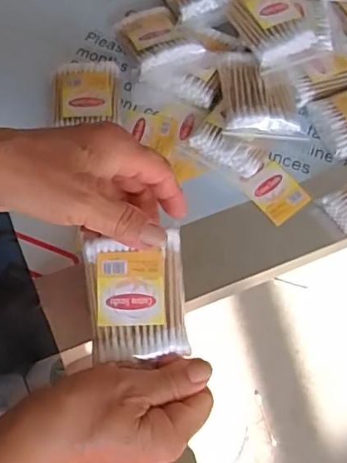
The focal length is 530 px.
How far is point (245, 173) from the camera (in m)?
0.407
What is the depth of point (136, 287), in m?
0.315
